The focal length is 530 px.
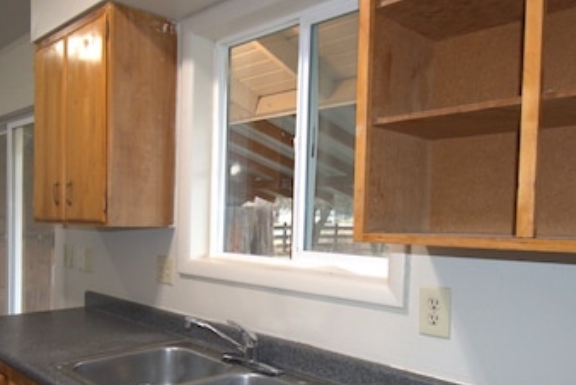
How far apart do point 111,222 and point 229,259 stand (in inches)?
18.0

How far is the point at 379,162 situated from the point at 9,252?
3202 mm

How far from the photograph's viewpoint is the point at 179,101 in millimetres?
2093

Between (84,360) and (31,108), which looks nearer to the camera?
(84,360)

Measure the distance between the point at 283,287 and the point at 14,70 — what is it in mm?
2561

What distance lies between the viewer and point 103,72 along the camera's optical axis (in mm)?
1894

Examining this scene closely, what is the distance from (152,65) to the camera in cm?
203

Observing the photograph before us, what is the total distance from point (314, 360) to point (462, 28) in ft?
3.08

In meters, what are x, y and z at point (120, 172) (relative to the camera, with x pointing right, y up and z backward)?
(-0.61, 0.07, -1.90)

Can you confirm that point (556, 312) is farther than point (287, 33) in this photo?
No

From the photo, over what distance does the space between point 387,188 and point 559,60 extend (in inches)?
16.5

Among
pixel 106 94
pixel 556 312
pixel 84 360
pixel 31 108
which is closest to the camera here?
pixel 556 312

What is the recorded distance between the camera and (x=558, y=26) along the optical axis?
1.18 metres

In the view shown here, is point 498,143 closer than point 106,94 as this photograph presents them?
Yes

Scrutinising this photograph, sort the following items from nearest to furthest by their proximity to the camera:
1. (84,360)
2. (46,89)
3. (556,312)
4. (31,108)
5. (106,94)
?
(556,312), (84,360), (106,94), (46,89), (31,108)

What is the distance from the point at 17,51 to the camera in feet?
10.7

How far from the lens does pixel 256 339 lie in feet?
5.43

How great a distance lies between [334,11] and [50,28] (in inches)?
47.6

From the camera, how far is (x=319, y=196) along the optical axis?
1.80 meters

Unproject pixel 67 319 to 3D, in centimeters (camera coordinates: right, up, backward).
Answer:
(-97, -56, -219)

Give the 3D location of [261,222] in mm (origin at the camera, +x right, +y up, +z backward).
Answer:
(-104, -118, -1996)

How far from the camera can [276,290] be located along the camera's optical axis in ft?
5.54

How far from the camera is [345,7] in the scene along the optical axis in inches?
68.8
